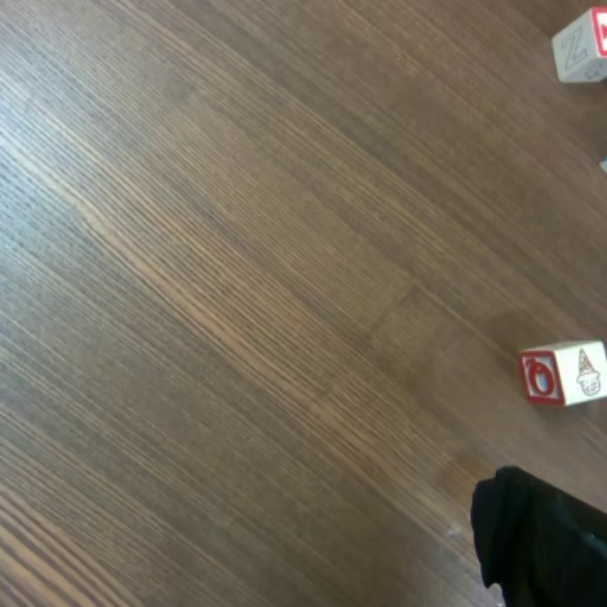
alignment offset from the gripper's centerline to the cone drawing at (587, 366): right by 7.5 inches; down by 3.3 inches
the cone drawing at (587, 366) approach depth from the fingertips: 6.8 inches
